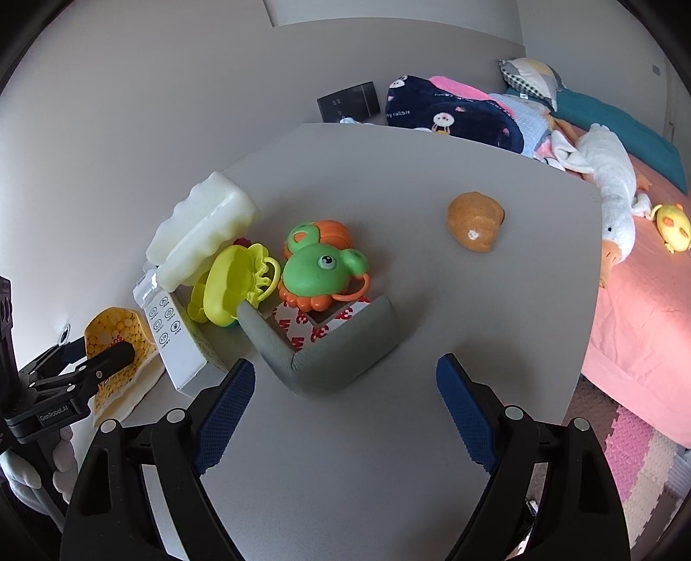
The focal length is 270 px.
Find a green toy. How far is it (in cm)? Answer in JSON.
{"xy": [323, 271], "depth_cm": 13.7}
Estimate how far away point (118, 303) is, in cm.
22.4
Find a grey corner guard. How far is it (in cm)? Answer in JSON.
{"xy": [328, 358], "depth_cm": 10.4}
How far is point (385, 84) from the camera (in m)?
0.507
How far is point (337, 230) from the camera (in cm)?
16.1
